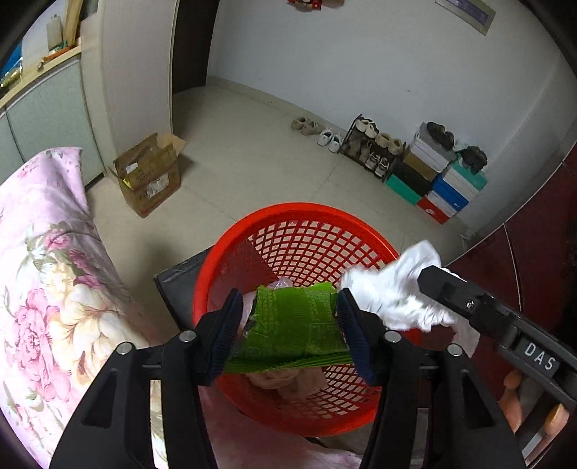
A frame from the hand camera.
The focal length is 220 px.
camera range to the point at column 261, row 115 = 154.5 cm
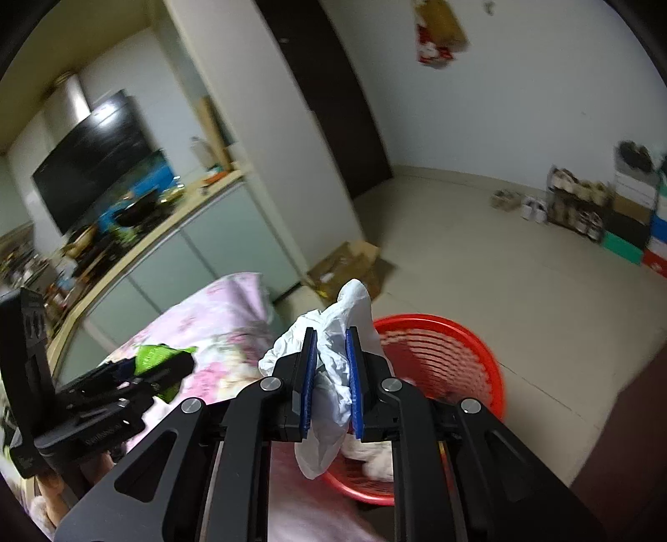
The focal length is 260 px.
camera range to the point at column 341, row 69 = 163.7 cm
